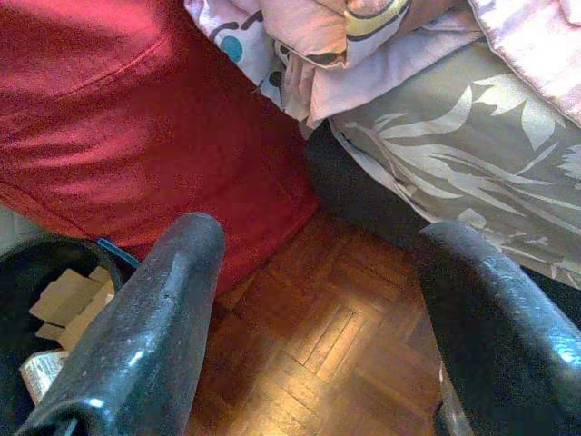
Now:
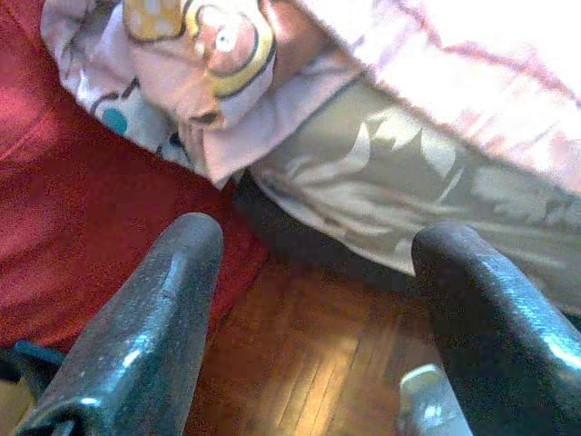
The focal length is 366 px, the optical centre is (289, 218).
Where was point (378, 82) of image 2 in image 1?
[496, 47]
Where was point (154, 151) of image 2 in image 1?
[258, 84]
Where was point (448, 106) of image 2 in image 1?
[561, 80]
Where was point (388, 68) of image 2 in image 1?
[509, 36]
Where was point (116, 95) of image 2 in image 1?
[237, 25]
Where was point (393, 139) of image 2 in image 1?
[495, 106]
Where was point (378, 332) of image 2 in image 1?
[411, 299]
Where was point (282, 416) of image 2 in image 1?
[309, 356]
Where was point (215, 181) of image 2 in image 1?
[314, 120]
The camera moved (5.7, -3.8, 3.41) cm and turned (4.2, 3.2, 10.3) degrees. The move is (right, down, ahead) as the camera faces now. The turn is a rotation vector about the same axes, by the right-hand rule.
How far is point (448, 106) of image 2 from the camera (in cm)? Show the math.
Same point in image 1: (561, 80)
Lens distortion: too large to triangulate
Depth by eye ~ 25.2 cm
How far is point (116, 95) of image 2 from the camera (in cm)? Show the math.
Same point in image 1: (237, 25)
Lens distortion: small
Without the rotation = (237, 25) rotated by (-4.2, -3.2, -10.3) degrees = (187, 70)
Shift in x = 187 - 116 = 71 px
Pixels from centre = 187 - 289 = -102 px
Depth = (focal length * move right - pixels from centre * move ahead) / shift = (366 * 5.7 - (-102) * 3.41) / 71 = (2086.2 - (-347.82)) / 71 = 2434.02 / 71 = 34.3 cm
